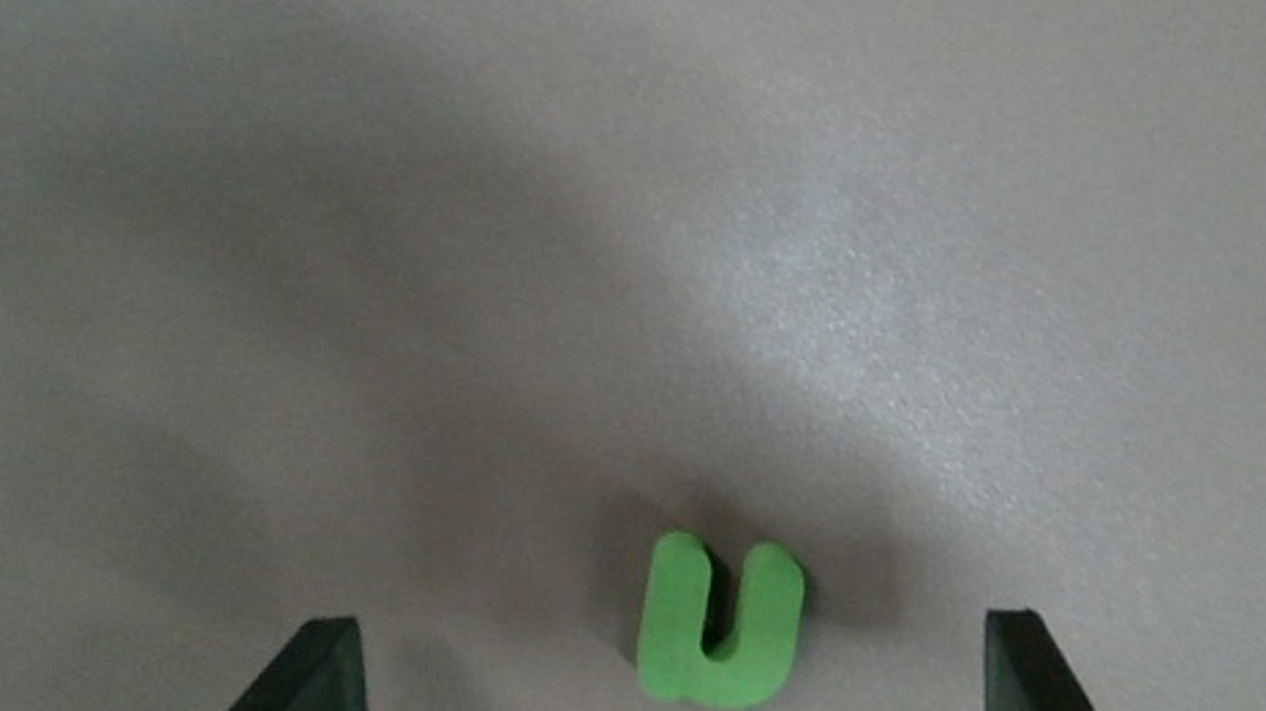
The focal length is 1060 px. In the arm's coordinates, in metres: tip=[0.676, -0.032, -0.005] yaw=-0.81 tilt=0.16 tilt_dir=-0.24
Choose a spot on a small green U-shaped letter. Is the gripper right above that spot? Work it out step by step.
Small green U-shaped letter: pixel (679, 625)
Spot straight below the gripper: (677, 633)
Error right in the picture: about 0.000 m
Error up in the picture: about 0.003 m
Picture right, in the arm's axes = (cos(yaw), sin(yaw)) = (cos(-0.81), sin(-0.81)) = (0.689, -0.724)
Picture up, in the arm's axes = (-sin(yaw), cos(yaw)) = (0.724, 0.689)
Move = error right * picture right + error up * picture up = 0.000 * (0.689, -0.724) + 0.003 * (0.724, 0.689) = (0.002, 0.002) m
Target = tip + move = (0.676, -0.032) + (0.002, 0.002) = (0.678, -0.030) m
Length of the move = sqrt(0.002^2 + 0.002^2) = 0.003 m
Lined up (within 0.02 m)? 0.003 < 0.02, so yes
